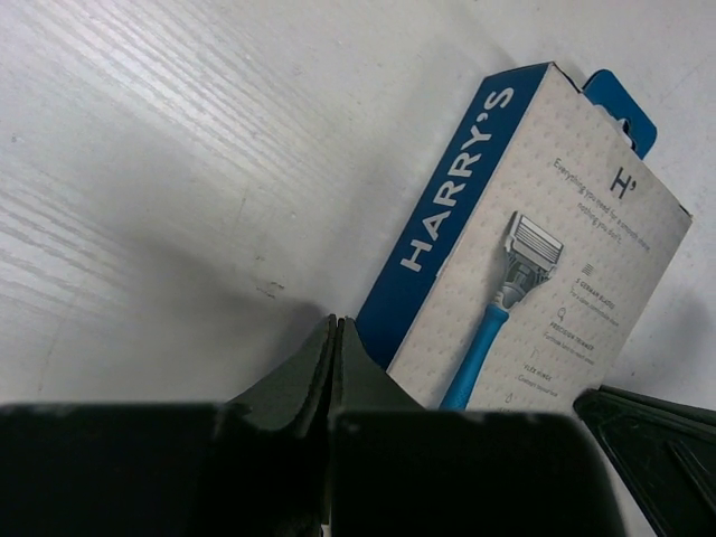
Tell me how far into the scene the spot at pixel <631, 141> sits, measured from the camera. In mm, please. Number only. 185
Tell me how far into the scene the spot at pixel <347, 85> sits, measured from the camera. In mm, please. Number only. 148
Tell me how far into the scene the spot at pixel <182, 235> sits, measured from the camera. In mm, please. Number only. 138
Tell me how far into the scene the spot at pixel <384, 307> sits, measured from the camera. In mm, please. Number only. 160
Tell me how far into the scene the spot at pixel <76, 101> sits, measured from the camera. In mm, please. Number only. 117
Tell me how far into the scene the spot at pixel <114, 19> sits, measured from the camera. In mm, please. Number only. 116
